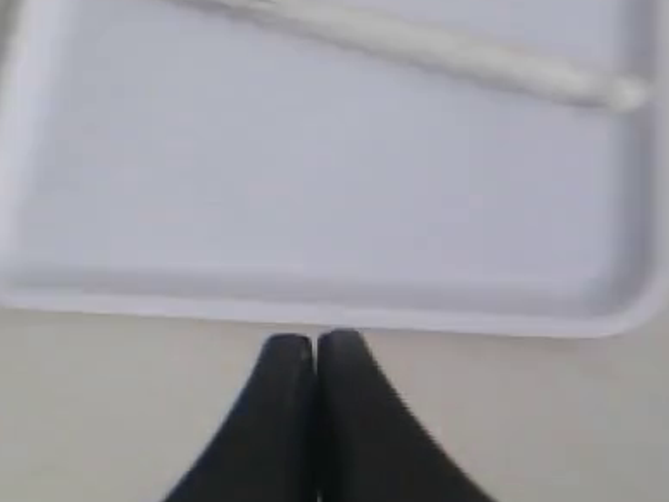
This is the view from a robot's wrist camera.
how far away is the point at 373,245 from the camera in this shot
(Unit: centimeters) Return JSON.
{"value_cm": 32.1}

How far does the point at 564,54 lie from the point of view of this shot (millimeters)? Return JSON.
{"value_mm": 336}

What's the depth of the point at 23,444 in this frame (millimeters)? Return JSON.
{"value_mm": 306}

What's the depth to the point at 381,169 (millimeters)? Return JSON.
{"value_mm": 328}

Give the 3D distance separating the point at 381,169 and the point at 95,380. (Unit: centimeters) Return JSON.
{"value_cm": 13.2}

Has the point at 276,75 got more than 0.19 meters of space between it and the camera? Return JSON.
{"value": true}

